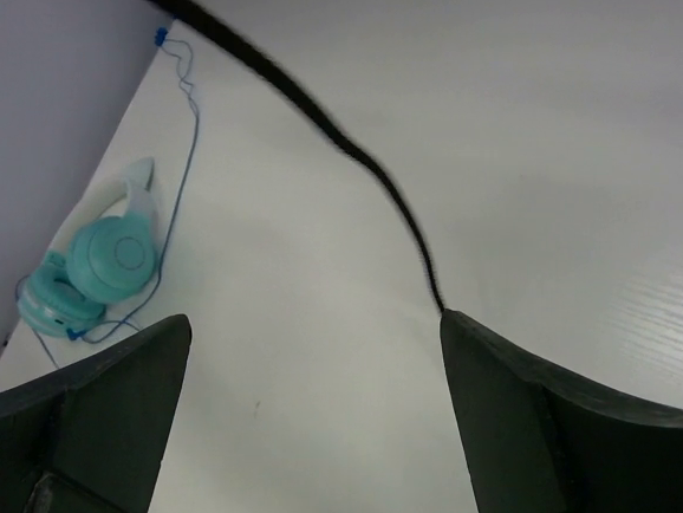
How far do you reckon the surface at (503, 384) is from the surface at (472, 307)? -> Around 0.215 meters
Camera distance of the surface at (503, 384)? -> Around 0.098 meters
Can you tell how far the surface at (28, 270) is from the camera? -> Around 0.663 meters
does the surface at (557, 281) sit further than 0.5 meters away from the lens -> No
What is the depth value of the surface at (216, 303)? -> Around 0.430 meters
In the actual world, the surface at (557, 281) is how far from the surface at (28, 270)? -> Around 0.698 meters
